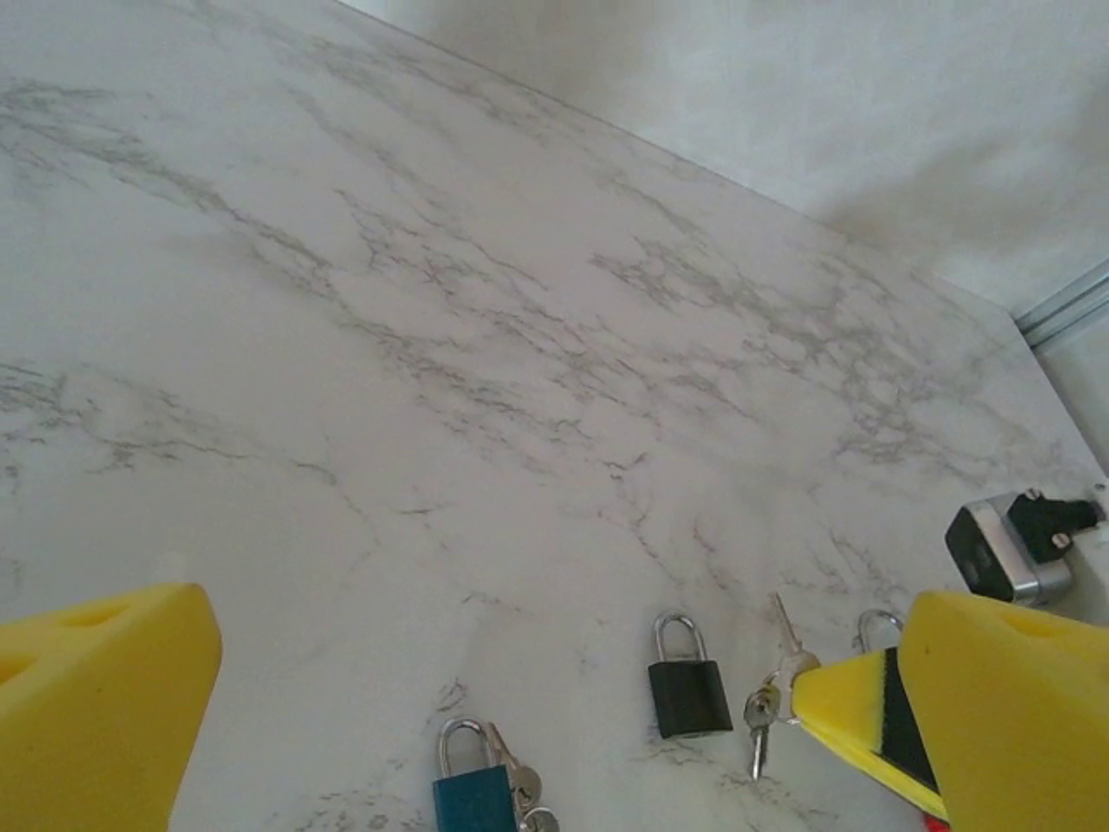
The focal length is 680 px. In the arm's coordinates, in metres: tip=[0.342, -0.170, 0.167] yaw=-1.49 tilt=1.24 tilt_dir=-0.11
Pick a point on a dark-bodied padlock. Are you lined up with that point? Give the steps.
Dark-bodied padlock: at (690, 702)
Going straight down, the gripper lands at: (312, 790)
Offset right in the picture ≈ 0.136 m
Offset up in the picture ≈ 0.041 m
Picture right, in the arm's axes = (cos(yaw), sin(yaw)) = (cos(-1.49), sin(-1.49)) = (0.081, -0.997)
Picture up, in the arm's axes = (-sin(yaw), cos(yaw)) = (0.997, 0.081)
Move = offset right × picture right + offset up × picture up = 0.136 × (0.081, -0.997) + 0.041 × (0.997, 0.081) = (0.052, -0.132) m
New position = tip + move = (0.342, -0.170) + (0.052, -0.132) = (0.394, -0.302) m
Distance to move = √(0.052² + (-0.132)²) = 0.142 m
Lined up (within 0.02 m)? 0.142 ≥ 0.02, so no
